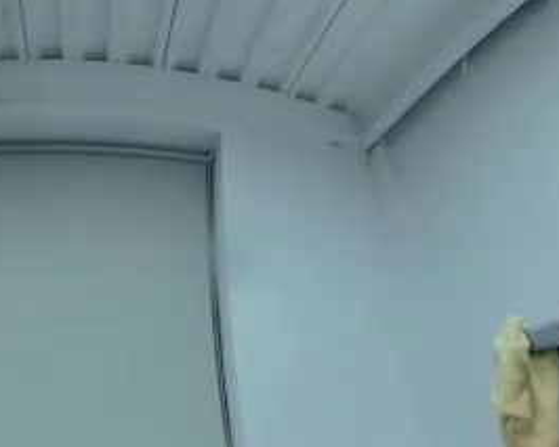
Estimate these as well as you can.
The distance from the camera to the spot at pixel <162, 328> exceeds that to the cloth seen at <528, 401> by 1.12 m.
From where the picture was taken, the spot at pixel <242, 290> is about 1.38 m away.
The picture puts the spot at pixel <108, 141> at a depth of 1.69 m.
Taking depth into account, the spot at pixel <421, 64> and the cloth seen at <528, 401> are 1.98 m apart.
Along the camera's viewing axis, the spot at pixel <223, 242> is 1.49 m out.
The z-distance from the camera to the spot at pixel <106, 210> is 1.51 m.
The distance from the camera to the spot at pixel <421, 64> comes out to 1.75 m.
